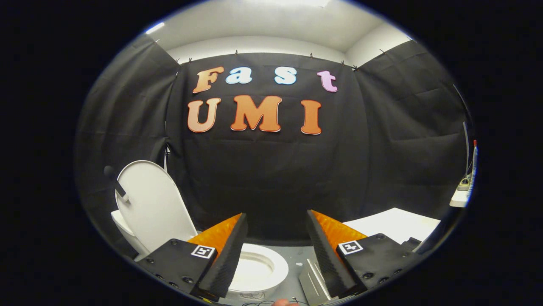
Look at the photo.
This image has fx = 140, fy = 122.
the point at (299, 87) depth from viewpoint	1.023 m
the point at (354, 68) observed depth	1.046 m
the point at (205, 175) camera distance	1.073 m
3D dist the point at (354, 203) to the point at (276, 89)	1.321 m
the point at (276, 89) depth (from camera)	1.016 m
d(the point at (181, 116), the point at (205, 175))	0.675 m
